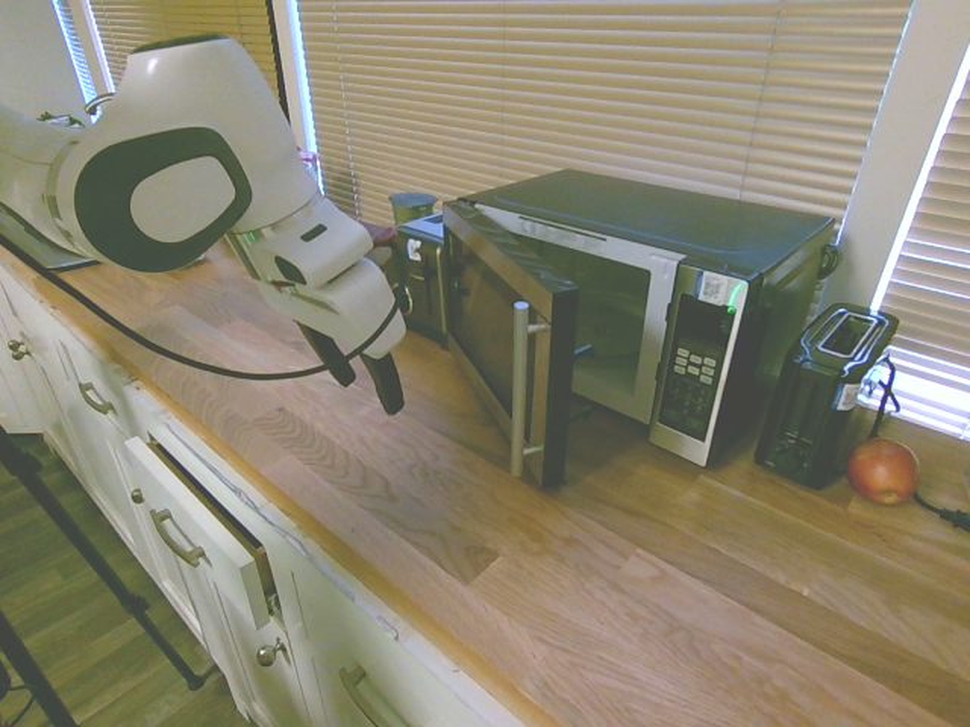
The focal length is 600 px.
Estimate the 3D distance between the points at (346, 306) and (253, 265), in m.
0.092
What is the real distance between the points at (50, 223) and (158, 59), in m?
0.135
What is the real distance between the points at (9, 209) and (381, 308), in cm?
27.4
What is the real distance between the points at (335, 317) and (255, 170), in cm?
12.9
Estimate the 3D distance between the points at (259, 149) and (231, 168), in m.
0.035
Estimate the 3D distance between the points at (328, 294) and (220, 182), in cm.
10.8
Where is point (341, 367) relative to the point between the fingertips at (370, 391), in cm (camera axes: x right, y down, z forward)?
-3.3, -2.5, 1.4
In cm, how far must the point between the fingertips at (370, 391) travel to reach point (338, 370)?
4.4
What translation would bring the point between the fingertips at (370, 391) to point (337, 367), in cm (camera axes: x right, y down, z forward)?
-3.7, -2.5, 0.9
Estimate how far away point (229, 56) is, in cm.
41.1
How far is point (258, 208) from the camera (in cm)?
45.2
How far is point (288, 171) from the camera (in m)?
0.459
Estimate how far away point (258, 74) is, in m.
0.430
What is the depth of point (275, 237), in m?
0.466
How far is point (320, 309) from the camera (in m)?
0.518
